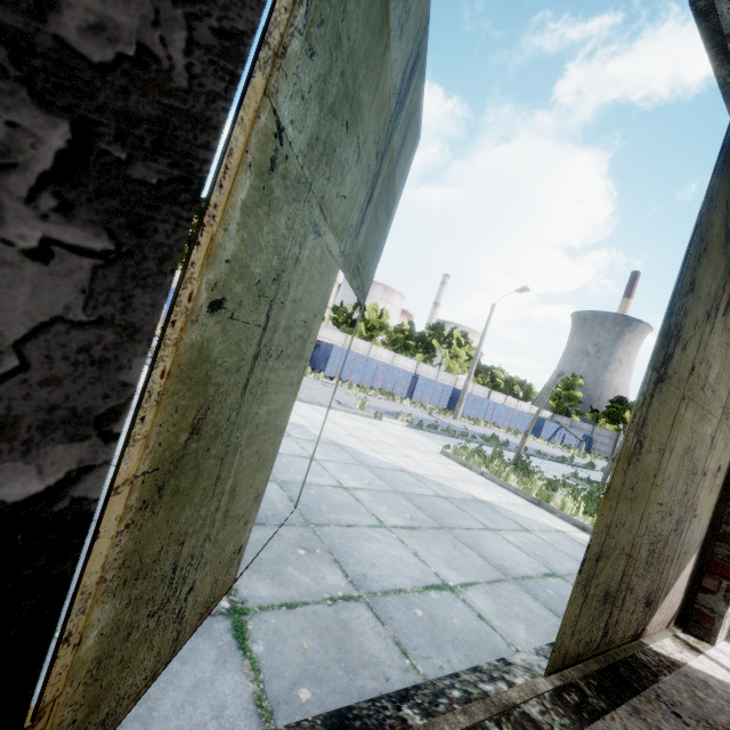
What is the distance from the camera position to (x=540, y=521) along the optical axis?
6594 millimetres

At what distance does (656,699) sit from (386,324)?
34.3 m

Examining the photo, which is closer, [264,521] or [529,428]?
[264,521]

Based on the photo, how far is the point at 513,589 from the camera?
3.71 meters

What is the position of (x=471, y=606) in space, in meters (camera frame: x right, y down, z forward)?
(0.92, 2.07, 3.14)

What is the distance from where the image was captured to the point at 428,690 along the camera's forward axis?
82.0 inches

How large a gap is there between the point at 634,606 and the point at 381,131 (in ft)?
13.6

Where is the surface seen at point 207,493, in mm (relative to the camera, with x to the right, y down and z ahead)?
(-621, 505, 1436)

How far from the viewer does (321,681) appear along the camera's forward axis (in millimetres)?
1945

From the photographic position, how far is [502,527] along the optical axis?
5547 millimetres

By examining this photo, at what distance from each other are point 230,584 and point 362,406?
458 inches

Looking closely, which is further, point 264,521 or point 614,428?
point 614,428

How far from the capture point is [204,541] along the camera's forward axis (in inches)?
62.0

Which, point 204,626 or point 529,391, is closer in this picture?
point 204,626

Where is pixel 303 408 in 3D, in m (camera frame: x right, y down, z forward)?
(-1.68, 1.21, 10.04)

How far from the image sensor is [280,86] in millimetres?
1021

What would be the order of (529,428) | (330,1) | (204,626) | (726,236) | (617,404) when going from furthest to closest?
(617,404) → (529,428) → (726,236) → (204,626) → (330,1)

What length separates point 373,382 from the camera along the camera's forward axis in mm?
25672

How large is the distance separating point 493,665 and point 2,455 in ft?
10.1

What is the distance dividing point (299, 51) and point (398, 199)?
102 inches

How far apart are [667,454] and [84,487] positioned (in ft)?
11.9

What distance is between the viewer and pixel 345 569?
10.0 feet

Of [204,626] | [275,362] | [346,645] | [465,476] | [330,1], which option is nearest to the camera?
[330,1]
